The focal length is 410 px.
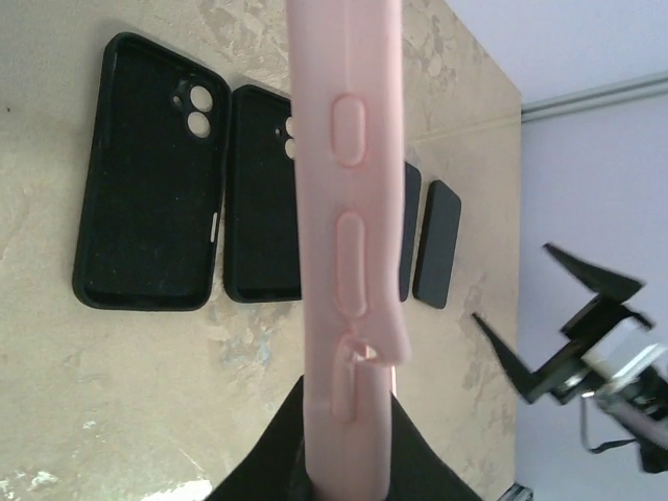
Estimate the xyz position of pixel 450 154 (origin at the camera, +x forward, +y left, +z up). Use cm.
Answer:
(53.2, -15.0, 12.6)

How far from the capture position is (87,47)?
0.21 m

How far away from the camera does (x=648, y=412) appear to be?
1.076 ft

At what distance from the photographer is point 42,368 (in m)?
0.20

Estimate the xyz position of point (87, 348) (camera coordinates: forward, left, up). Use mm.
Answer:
(211, 129, -50)

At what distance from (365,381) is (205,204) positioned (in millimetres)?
233

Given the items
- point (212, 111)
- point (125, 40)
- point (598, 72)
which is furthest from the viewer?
point (598, 72)

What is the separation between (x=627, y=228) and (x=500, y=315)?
0.899ft

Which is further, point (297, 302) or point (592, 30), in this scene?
point (592, 30)

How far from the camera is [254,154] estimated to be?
11.33 inches

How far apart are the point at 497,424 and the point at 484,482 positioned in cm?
8.8

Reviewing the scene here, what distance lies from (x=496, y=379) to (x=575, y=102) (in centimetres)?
52.4

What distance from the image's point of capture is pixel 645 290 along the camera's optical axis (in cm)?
66.4

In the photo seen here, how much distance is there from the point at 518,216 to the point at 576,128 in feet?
0.68

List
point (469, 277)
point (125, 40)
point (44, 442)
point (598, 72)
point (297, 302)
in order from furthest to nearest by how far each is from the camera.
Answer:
point (598, 72) > point (469, 277) > point (297, 302) > point (125, 40) > point (44, 442)

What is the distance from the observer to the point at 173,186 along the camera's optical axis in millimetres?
244

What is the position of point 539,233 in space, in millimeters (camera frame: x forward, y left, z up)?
(776, -390, 36)

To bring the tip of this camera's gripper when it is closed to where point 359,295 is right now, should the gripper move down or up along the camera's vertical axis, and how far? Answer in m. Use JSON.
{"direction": "up", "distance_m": 0.029}

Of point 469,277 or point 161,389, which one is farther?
point 469,277

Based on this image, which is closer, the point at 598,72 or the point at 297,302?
the point at 297,302

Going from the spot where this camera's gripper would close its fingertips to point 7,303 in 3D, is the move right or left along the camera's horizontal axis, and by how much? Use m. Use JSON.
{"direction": "left", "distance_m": 0.153}

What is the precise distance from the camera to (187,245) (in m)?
0.25

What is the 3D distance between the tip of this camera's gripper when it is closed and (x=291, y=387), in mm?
236

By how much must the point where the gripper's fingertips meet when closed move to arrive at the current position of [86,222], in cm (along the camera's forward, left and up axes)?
(11.3, 13.0, 4.9)

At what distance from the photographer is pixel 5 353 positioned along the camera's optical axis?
18.6 cm

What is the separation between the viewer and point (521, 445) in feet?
2.50

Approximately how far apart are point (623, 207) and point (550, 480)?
0.50 m
